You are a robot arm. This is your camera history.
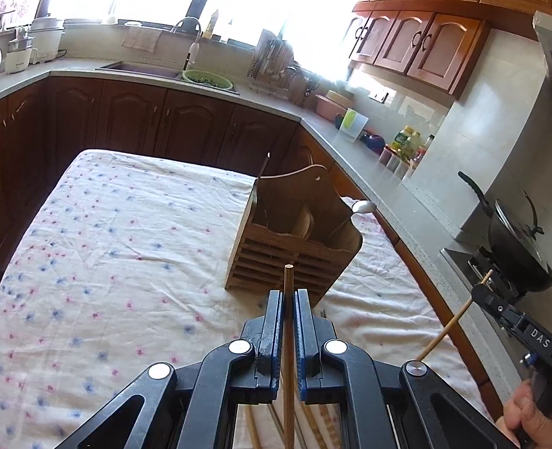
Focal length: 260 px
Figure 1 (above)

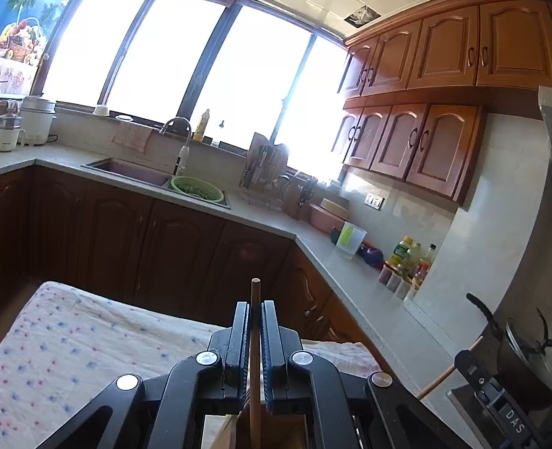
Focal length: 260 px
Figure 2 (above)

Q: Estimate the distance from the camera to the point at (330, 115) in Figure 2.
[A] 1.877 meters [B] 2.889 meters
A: [A]
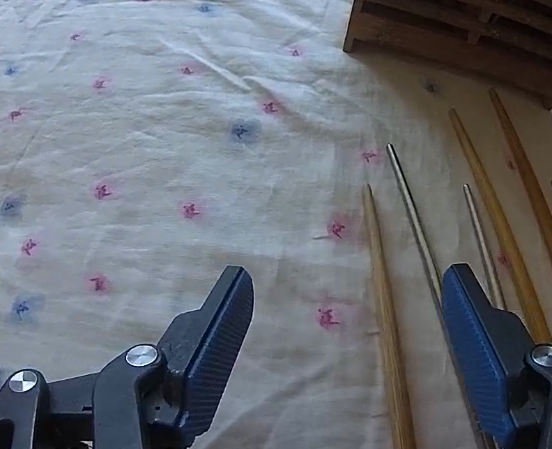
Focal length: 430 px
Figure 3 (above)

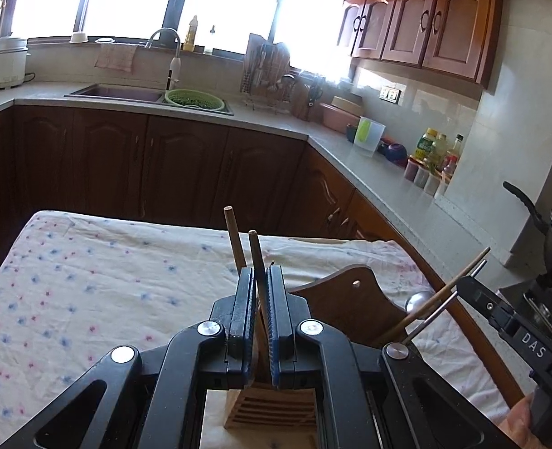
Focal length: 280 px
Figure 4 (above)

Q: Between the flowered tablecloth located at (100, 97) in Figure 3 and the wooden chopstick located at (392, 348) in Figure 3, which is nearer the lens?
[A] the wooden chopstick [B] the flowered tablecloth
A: [A]
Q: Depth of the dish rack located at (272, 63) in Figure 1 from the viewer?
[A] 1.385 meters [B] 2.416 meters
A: [A]
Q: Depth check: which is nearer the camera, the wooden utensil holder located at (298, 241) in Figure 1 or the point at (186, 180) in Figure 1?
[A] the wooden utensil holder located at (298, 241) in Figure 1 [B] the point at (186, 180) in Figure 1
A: [A]
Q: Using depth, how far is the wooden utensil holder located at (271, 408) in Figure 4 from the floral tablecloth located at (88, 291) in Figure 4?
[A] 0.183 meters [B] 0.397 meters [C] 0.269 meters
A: [C]
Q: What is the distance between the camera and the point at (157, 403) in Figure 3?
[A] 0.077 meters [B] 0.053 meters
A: [A]
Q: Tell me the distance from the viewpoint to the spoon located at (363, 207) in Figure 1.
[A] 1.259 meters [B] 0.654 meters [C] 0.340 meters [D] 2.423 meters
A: [C]
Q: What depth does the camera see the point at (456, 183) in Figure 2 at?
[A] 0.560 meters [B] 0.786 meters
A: [B]
